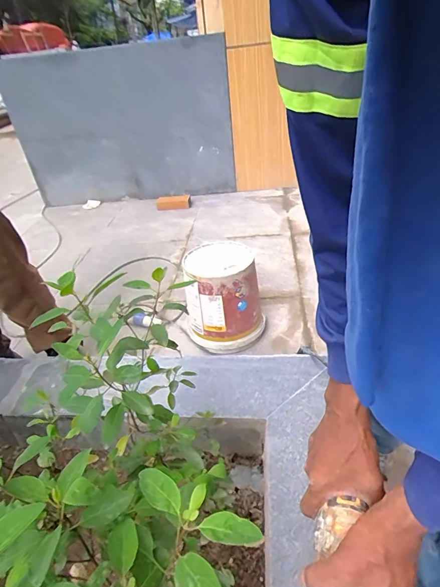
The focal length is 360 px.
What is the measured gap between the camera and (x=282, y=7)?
267 mm

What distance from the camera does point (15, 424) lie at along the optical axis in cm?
70.3

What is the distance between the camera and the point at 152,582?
0.819 feet

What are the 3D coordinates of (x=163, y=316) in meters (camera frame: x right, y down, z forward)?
(-0.226, 0.091, 1.434)

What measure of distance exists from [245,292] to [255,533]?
3.171ft

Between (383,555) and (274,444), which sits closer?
(383,555)

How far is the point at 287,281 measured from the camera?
161.0 cm

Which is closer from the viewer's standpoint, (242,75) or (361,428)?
(361,428)

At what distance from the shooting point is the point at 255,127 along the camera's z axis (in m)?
2.217

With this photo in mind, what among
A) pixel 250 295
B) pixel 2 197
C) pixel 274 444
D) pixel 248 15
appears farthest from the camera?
pixel 2 197

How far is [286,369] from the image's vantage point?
2.323 feet

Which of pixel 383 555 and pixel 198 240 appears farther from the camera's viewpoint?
pixel 198 240

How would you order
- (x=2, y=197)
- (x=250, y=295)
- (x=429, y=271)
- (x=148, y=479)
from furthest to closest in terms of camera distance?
(x=2, y=197)
(x=250, y=295)
(x=148, y=479)
(x=429, y=271)

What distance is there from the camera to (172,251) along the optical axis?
76.98 inches

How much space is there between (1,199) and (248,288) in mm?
1965

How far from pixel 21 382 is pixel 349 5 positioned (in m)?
0.789

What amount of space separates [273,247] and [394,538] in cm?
158.6

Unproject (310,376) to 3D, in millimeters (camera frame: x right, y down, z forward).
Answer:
(174, 158, 685)

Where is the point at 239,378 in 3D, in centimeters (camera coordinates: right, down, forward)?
(3.7, 16.5, 69.7)

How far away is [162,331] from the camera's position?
44.9 cm

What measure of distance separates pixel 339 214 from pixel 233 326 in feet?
3.030

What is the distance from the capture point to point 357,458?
0.391m

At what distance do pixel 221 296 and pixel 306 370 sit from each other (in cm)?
53.0
